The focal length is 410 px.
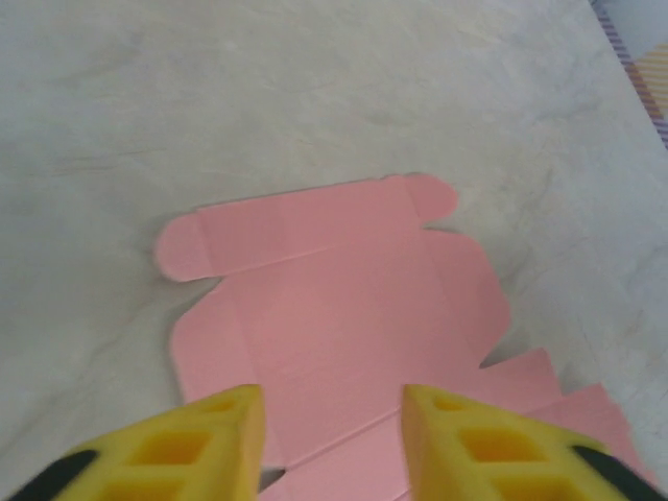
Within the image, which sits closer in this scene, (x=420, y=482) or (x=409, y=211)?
(x=420, y=482)

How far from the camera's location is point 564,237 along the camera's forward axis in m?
0.352

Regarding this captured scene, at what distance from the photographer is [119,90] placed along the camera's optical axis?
225 mm

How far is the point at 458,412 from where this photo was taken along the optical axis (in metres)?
0.075

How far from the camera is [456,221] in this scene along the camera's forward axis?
0.303 metres

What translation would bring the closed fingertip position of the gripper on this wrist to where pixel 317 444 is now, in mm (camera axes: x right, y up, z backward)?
(-6, -64, -118)

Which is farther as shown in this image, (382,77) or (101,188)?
(382,77)

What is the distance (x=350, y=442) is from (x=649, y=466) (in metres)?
0.256

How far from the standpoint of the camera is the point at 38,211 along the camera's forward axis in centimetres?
19.0

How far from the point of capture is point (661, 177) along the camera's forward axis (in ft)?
1.519

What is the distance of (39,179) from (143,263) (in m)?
0.063

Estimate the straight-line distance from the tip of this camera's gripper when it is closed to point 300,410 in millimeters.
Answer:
130

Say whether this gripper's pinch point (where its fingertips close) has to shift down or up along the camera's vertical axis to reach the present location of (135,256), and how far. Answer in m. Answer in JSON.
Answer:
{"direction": "up", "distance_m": 0.033}

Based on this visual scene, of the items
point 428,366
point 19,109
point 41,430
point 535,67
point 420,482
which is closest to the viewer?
point 420,482

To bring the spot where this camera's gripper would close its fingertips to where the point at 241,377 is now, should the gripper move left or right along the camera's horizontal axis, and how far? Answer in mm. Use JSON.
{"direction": "left", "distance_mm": 44}

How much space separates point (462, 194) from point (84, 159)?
25.2 centimetres

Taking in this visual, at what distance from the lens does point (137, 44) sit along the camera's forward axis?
238 millimetres

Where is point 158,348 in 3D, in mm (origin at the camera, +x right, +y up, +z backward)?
(-81, -46, -194)

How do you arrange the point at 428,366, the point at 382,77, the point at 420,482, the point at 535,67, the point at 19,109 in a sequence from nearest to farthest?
the point at 420,482
the point at 19,109
the point at 428,366
the point at 382,77
the point at 535,67

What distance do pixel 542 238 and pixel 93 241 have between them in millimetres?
324

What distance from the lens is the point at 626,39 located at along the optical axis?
54.9cm

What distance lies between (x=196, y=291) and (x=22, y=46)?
0.156 m

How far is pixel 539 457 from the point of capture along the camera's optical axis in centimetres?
6.2

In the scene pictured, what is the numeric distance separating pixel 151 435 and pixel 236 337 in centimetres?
14.3

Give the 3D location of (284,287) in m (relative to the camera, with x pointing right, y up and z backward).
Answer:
(-0.024, -0.020, -0.230)

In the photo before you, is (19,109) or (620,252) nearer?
(19,109)

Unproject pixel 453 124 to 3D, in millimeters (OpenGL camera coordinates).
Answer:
(103, 105, -337)
